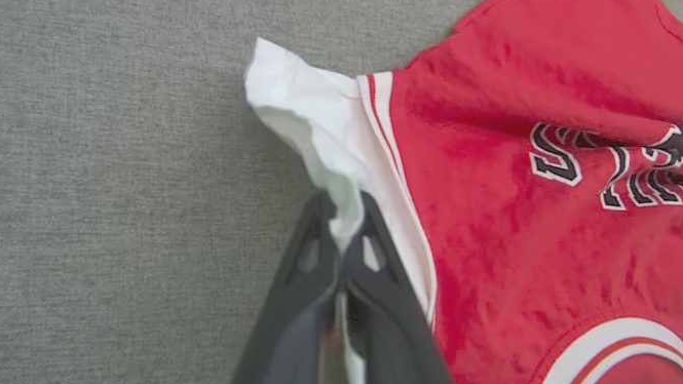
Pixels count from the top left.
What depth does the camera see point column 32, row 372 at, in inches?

5.8 in.

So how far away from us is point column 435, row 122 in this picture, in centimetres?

22.4 cm.

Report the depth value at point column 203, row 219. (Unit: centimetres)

17.9 cm.

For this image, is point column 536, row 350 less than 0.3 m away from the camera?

Yes.

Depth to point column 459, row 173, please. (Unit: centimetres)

22.3 cm.

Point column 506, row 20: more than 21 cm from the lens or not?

Yes.

